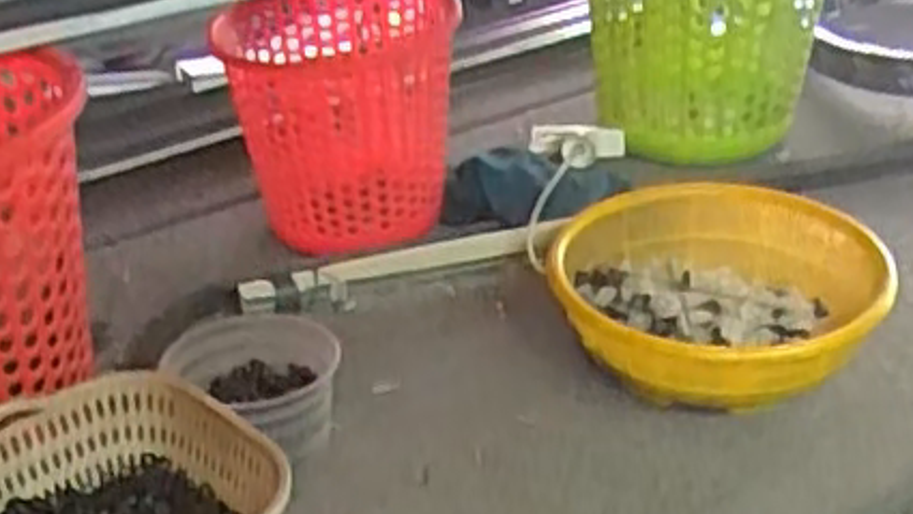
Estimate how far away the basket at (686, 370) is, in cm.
91.5
